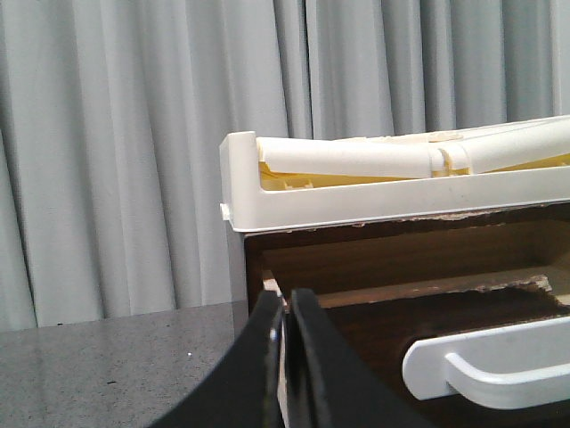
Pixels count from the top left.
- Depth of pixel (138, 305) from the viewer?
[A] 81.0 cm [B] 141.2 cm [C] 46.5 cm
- A
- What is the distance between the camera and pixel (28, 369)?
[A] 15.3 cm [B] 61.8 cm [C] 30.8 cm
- B
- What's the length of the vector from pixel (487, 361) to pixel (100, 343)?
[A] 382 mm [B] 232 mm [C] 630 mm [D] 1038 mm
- C
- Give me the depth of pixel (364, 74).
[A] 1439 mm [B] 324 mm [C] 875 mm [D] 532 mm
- C
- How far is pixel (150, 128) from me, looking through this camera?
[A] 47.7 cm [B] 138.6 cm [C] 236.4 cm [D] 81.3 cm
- D
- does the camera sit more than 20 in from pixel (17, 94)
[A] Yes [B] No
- A
